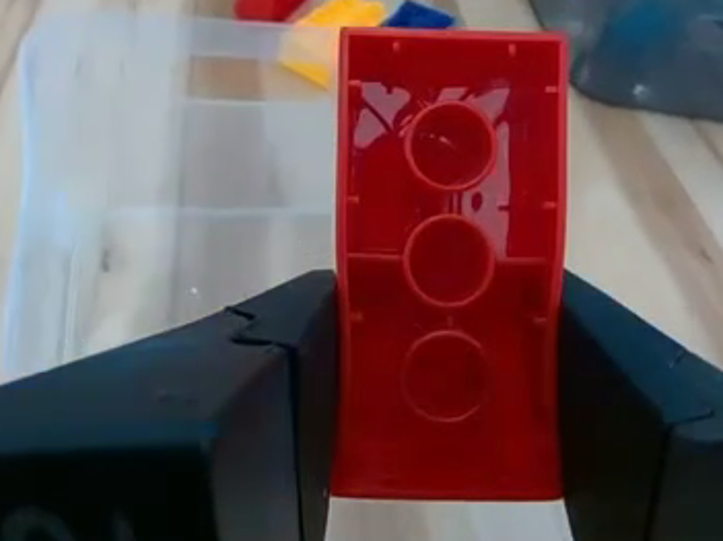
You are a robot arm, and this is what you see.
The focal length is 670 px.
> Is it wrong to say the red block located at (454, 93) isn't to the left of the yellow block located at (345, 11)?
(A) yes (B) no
B
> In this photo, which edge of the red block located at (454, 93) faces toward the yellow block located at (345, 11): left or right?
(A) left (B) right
A
